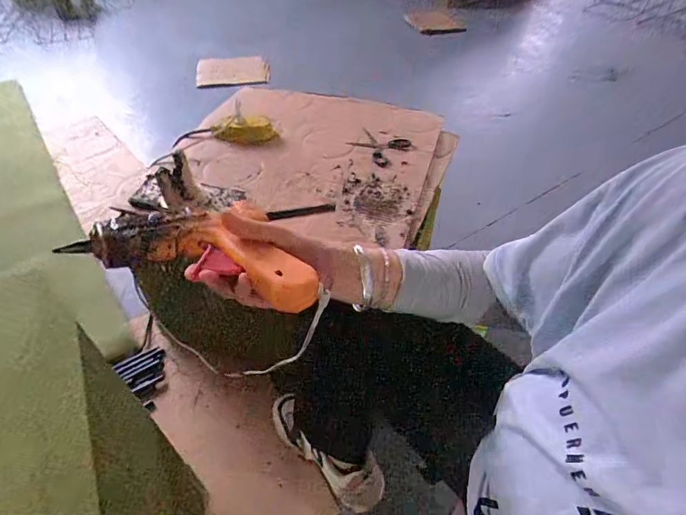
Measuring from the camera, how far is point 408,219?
2.511 feet

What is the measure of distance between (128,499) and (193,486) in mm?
104

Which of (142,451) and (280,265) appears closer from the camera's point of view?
(280,265)

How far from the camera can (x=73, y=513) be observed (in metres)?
0.652

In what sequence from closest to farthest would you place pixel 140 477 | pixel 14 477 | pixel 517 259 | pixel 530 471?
pixel 530 471, pixel 517 259, pixel 14 477, pixel 140 477

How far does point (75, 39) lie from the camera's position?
2.044 meters

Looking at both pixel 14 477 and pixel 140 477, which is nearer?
pixel 14 477

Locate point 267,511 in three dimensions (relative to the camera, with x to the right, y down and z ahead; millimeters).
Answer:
(-135, 454, 742)

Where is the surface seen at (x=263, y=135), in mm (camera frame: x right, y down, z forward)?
(-177, -270, 918)

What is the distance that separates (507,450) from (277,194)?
0.606 m

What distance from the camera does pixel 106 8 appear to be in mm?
2227

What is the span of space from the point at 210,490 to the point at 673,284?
78.4 centimetres

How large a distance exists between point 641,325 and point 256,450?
743mm

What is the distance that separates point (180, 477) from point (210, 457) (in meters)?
0.059

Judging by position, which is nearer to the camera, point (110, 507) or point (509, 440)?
point (509, 440)

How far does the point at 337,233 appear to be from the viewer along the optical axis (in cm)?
72.6

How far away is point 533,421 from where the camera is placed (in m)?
0.318

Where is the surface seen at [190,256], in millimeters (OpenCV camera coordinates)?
(-143, -1, 388)

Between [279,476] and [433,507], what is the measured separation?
0.944 ft

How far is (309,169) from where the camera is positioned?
84.7 centimetres

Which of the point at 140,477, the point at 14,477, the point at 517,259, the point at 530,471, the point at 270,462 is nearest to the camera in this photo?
the point at 530,471

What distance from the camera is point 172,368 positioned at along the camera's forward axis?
2.983ft

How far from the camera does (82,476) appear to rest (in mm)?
675
